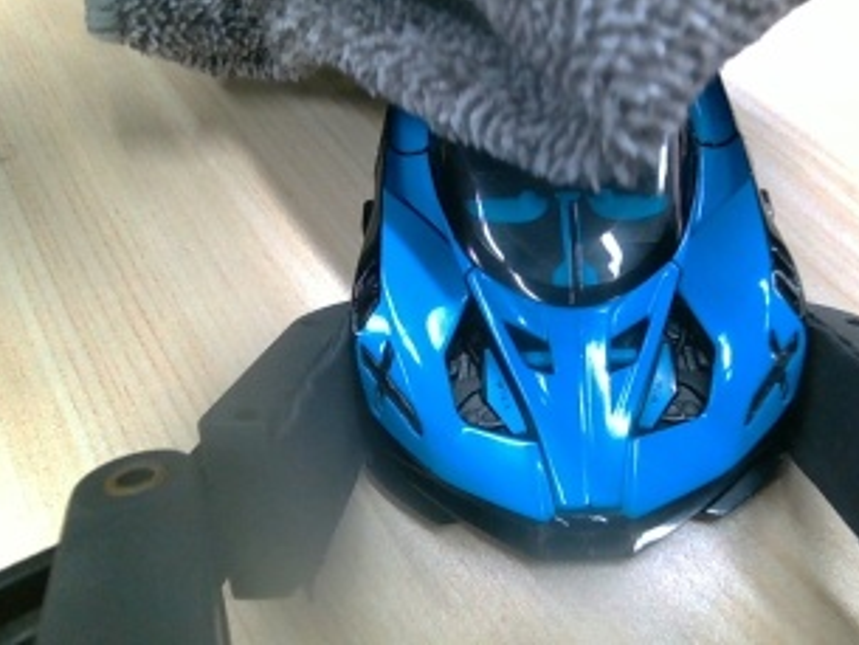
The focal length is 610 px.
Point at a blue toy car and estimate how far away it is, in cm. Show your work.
Position in the image: (581, 333)
Endpoints: (355, 347), (803, 304)
Span in the image = √((803 − 355)² + (347 − 304)²) = 450 px
True span ≈ 5.8 cm
Distance from the camera = focal length × true span ÷ span in the image = 610 × 5.8 ÷ 450 = 7.9 cm
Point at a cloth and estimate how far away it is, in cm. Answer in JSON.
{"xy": [553, 63], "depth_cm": 9.0}
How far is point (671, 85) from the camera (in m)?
0.084
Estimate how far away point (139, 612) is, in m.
0.046
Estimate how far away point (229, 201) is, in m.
0.131
